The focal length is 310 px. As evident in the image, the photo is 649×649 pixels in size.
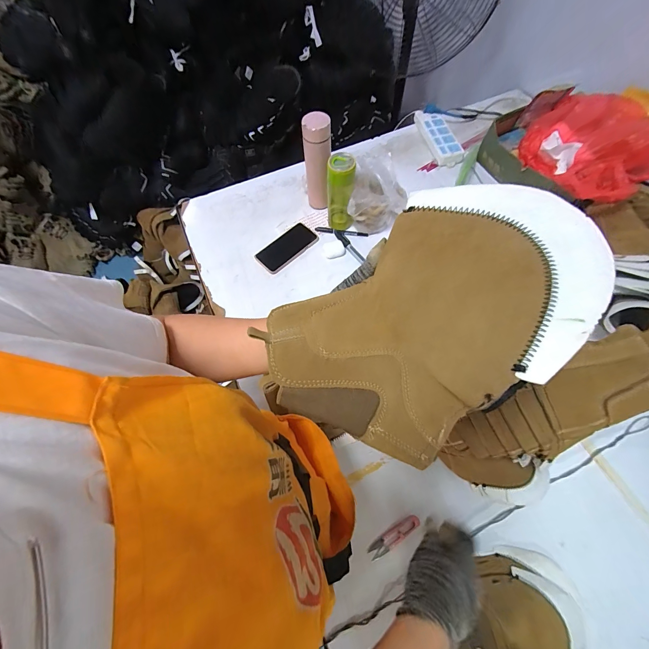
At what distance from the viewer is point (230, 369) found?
0.365 m

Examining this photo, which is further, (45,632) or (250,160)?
(250,160)

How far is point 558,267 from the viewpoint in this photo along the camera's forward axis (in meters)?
0.222

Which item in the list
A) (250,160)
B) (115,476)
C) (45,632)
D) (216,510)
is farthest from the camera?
(250,160)

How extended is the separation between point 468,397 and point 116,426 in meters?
0.225

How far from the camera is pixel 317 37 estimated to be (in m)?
1.500

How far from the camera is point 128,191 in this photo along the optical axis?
159.7 cm

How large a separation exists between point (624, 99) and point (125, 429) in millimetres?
1296

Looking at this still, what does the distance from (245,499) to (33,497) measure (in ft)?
0.459

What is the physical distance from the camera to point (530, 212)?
24.9cm

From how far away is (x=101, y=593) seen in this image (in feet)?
0.473

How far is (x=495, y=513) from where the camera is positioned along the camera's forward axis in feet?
1.831

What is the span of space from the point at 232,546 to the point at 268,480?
67 mm

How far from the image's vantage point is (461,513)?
0.568 metres

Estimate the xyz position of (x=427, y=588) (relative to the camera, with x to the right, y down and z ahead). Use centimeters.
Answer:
(10.8, 27.9, 33.1)

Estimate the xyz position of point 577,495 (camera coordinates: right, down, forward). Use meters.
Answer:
(0.453, 0.306, 0.567)

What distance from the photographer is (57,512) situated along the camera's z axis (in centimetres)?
14.4

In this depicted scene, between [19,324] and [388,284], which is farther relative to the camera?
[388,284]

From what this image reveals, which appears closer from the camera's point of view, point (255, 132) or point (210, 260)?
point (210, 260)

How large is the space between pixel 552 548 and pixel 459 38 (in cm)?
152.3

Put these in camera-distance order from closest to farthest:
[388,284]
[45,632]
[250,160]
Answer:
[45,632], [388,284], [250,160]

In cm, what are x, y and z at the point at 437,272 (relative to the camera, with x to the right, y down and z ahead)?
(9.0, -4.1, 25.0)

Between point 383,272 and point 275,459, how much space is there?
206 millimetres
